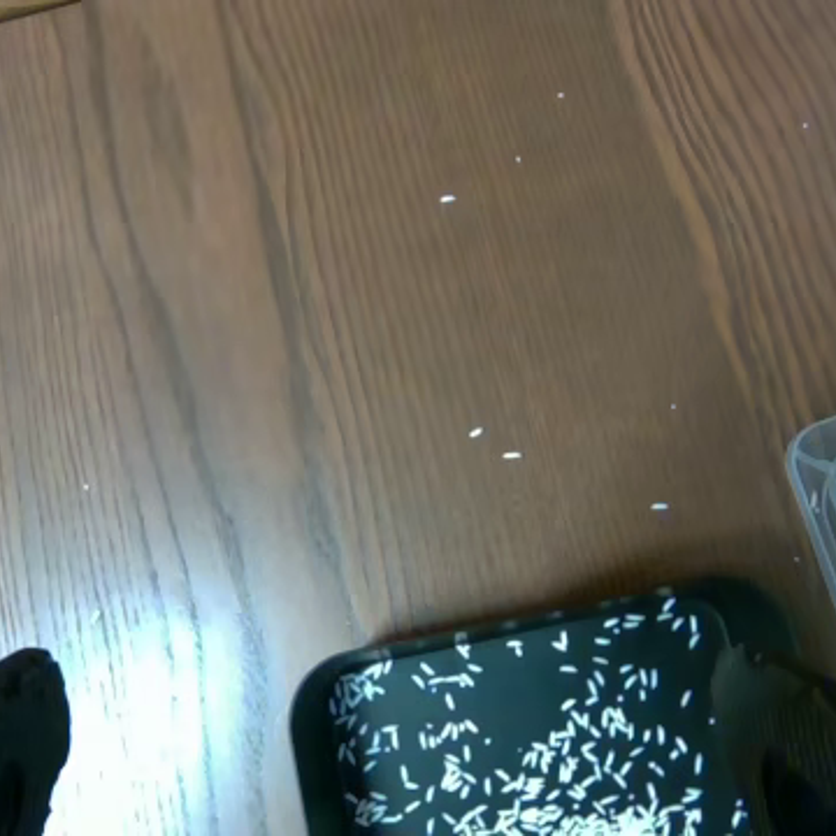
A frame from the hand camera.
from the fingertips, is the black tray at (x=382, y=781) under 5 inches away Nope
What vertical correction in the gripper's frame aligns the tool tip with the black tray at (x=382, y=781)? Down: 7.7 inches
